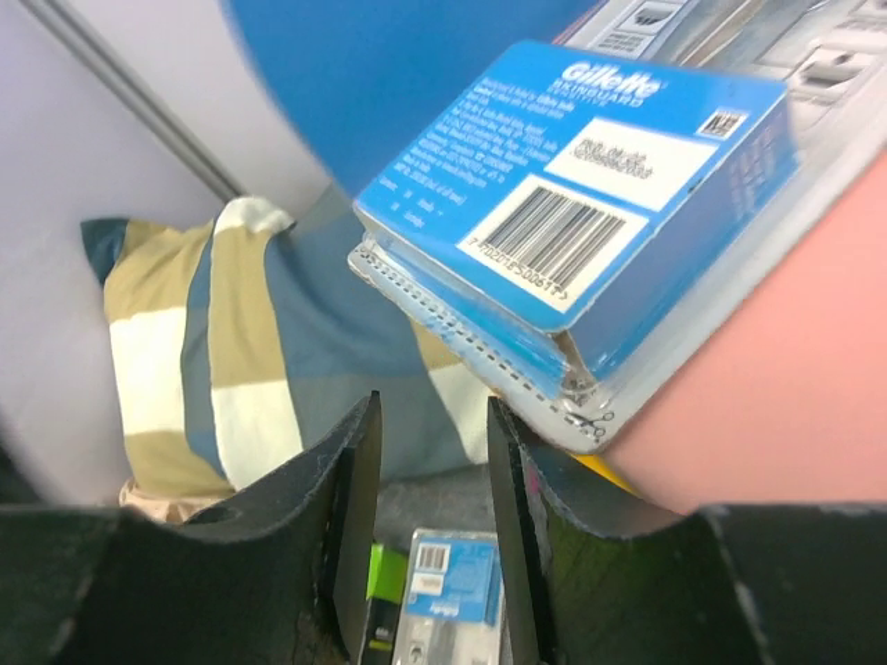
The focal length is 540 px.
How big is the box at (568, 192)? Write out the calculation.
Real span ~ 8.6 cm
Opposite edges: (452, 348), (663, 67)
Span in pixels = sqrt((663 - 452)**2 + (348 - 67)**2) = 351 px
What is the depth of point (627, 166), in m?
0.118
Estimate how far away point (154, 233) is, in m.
0.704
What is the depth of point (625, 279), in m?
0.107
